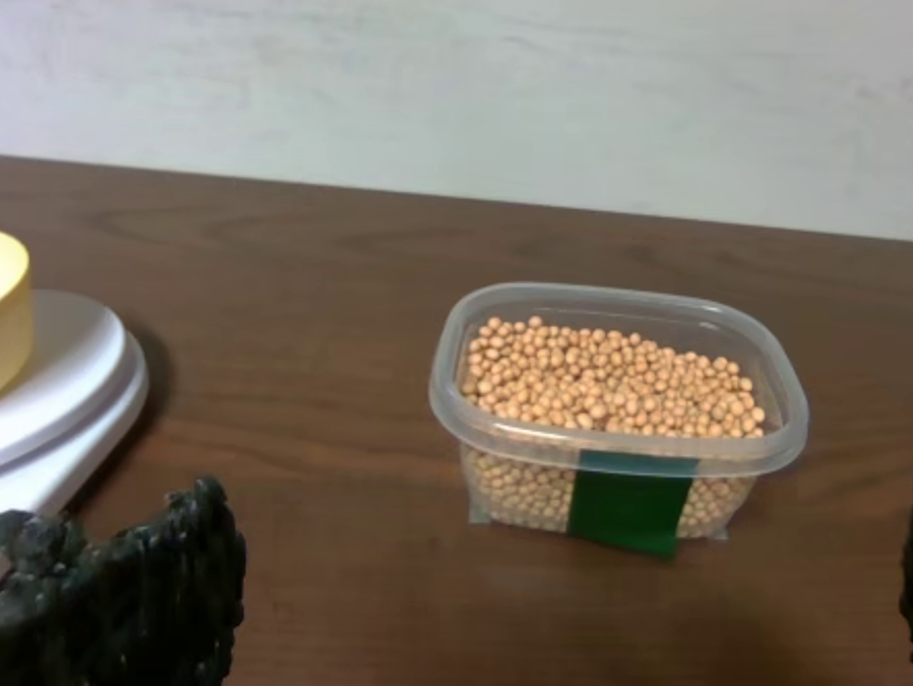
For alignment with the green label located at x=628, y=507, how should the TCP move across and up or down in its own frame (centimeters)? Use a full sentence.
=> Aligning the claw with the green label located at x=628, y=507 in the tool frame takes 2.8 centimeters right and 11.8 centimeters down.
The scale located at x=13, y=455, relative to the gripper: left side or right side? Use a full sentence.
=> In the photo, the scale located at x=13, y=455 is found to the left of the gripper.
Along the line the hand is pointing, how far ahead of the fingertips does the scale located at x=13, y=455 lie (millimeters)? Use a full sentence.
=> Along the gripper's pointing direction, the scale located at x=13, y=455 lies ahead of the fingertips by 145 millimeters.
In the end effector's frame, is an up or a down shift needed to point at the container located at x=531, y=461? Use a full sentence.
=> To aim directly at the container located at x=531, y=461, the end effector must shift, in its own frame, down.
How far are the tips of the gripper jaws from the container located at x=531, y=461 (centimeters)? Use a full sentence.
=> Distance from the claw tips to the container located at x=531, y=461 is estimated at 16.9 centimeters.
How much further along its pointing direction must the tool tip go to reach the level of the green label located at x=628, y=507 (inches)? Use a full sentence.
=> The axial distance from the jaws to the green label located at x=628, y=507 is 5.8 inches.
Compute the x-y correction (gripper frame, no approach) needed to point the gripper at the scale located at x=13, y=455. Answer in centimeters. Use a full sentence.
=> The sideways and vertical offset from the gripper's axis to the scale located at x=13, y=455 is 22.1 centimeters left and 9.3 centimeters down.
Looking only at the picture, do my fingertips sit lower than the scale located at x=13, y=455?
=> Yes.
